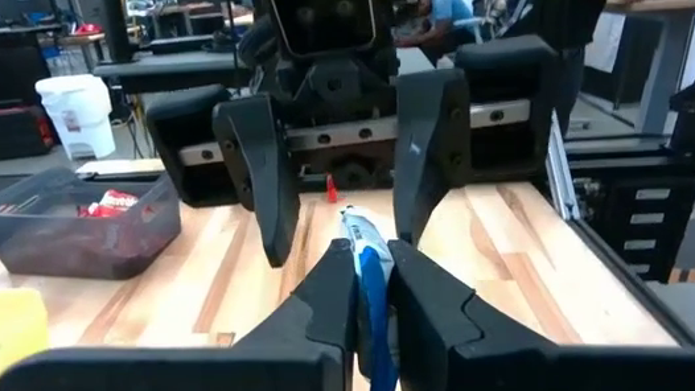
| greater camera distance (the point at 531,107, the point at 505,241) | point at 505,241 |
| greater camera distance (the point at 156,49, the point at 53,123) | point at 53,123 |
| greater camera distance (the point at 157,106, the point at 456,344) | point at 157,106 |
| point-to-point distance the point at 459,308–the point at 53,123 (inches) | 158 |
